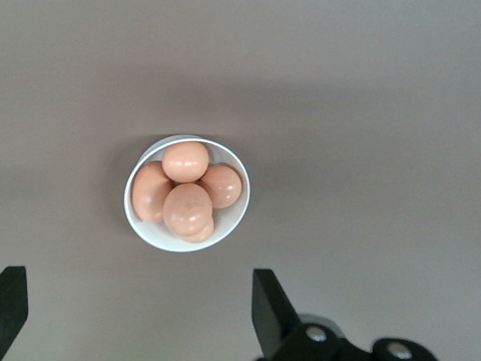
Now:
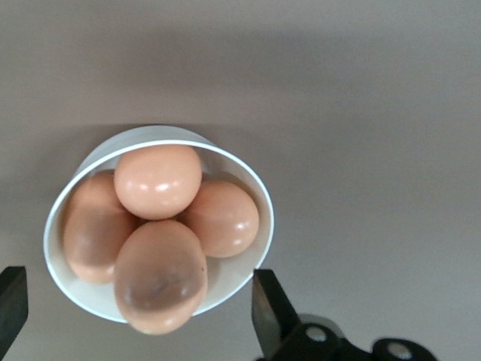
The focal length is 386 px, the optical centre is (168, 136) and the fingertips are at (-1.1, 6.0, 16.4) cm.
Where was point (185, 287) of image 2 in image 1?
[200, 213]
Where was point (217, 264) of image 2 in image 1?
[218, 214]
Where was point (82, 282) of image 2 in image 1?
[144, 222]
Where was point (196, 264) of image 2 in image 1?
[206, 201]
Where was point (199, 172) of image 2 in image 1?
[207, 157]
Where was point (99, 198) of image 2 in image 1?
[153, 175]
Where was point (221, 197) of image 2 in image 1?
[220, 172]
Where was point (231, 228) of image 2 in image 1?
[225, 188]
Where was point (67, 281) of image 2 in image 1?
[134, 222]
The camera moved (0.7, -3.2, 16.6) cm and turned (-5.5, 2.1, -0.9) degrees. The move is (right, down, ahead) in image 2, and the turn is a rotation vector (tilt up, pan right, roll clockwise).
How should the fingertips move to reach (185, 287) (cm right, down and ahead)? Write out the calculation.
Match in image 1: (200, 213)
Lens distortion: small
Without the rotation = (200, 213) rotated by (5.5, -2.1, 0.9) degrees = (185, 175)
Disparity in y = 175 - 287 = -112 px
Pixels from centre = 175 - 136 = 39 px
Depth = (focal length · move down - pixels from centre · move ahead) / disparity = (386 · (-3.2) - 39 · 16.6) / (-112) = (-1235.2 - 647.4) / (-112) = -1882.6 / (-112) = 16.8 cm
Right of the camera = (x - centre x) · depth / focal length = (185 - 168) · 16.8 / 386 = 0.7 cm
Down from the camera = (y - centre y) · depth / focal length = (287 - 136) · 16.8 / 386 = 6.6 cm
Offset = (right, down, depth) - fingertips = (0.7, 6.6, 16.8) - (-1.1, 6.0, 16.4) = (1.8, 0.6, 0.4) cm
Is that point where the fingertips would close? yes
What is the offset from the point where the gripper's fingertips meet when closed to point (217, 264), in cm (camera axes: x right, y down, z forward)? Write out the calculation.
Match in image 1: (218, 214)
Lens distortion: small
Without the rotation = (218, 214) rotated by (5.5, -2.1, 0.9) degrees = (202, 176)
Disparity in y = 176 - 264 = -88 px
Pixels from centre = 176 - 136 = 40 px
Depth = (focal length · move down - pixels from centre · move ahead) / disparity = (386 · (-3.2) - 40 · 16.6) / (-88) = (-1235.2 - 664) / (-88) = -1899.2 / (-88) = 21.6 cm
Right of the camera = (x - centre x) · depth / focal length = (217 - 168) · 21.6 / 386 = 2.7 cm
Down from the camera = (y - centre y) · depth / focal length = (264 - 136) · 21.6 / 386 = 7.2 cm
Offset = (right, down, depth) - fingertips = (2.7, 7.2, 21.6) - (-1.1, 6.0, 16.4) = (3.8, 1.2, 5.2) cm
Is that point where the fingertips would close? no
